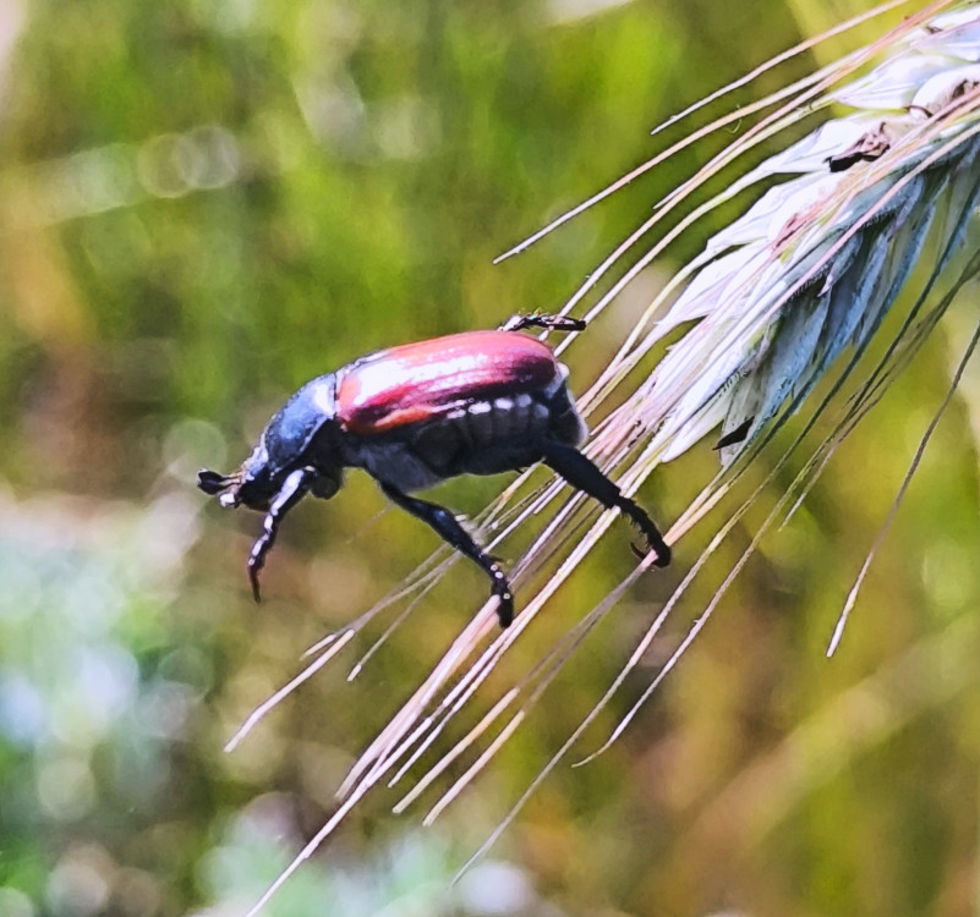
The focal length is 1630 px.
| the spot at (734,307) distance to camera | 5.5 cm. |
